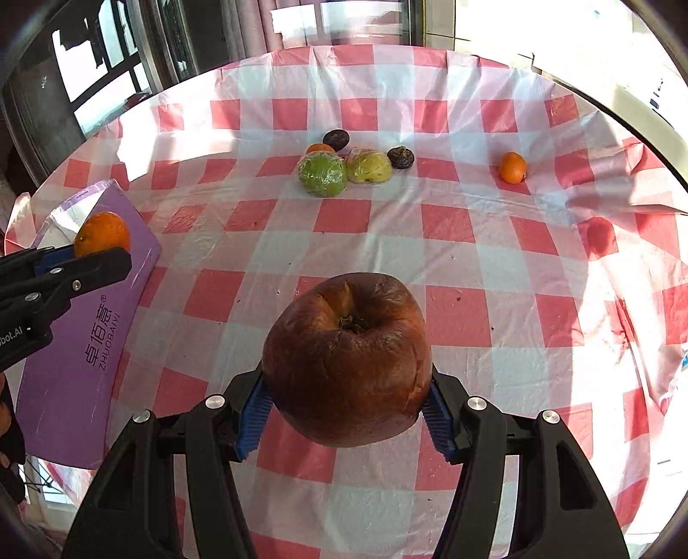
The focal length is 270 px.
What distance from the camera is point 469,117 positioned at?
0.309 meters

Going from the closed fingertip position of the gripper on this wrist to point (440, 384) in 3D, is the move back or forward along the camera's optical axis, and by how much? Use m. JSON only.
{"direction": "back", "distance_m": 0.042}

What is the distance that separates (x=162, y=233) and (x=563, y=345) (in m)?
0.487

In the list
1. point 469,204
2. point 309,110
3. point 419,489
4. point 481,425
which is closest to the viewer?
point 481,425

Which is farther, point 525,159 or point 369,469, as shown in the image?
point 525,159

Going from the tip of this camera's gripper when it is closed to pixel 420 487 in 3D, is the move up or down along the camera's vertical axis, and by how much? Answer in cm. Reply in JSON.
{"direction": "down", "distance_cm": 10.0}

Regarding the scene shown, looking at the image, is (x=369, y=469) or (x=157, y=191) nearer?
(x=369, y=469)

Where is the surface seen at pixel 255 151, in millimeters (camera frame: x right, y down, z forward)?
(-147, -221, 376)

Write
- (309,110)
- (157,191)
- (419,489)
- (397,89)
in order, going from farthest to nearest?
(157,191) → (309,110) → (397,89) → (419,489)

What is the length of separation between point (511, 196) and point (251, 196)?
0.345 meters

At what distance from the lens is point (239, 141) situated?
36.9 cm

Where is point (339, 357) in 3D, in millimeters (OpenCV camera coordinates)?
(-2, 21, 76)

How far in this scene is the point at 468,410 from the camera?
2.76 inches

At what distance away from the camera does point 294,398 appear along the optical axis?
8.0 centimetres

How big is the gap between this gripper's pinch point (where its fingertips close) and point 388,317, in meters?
0.052

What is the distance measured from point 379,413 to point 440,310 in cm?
15.1

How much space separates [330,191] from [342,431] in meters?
0.263

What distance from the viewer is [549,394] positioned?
0.157m

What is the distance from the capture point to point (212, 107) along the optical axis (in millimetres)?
320

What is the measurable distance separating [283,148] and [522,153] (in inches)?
14.62

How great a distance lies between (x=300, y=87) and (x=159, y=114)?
0.863ft

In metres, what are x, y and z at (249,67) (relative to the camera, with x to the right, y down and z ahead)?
(-0.143, -0.325, 0.274)

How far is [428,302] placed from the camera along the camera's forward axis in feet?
0.705

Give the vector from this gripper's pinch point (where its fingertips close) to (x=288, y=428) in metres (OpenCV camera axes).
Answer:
(-0.042, 0.065, 0.038)

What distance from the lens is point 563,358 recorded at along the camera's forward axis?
17.0 cm

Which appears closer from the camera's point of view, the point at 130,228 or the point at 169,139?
the point at 130,228

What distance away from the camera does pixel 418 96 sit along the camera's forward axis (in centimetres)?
30.5
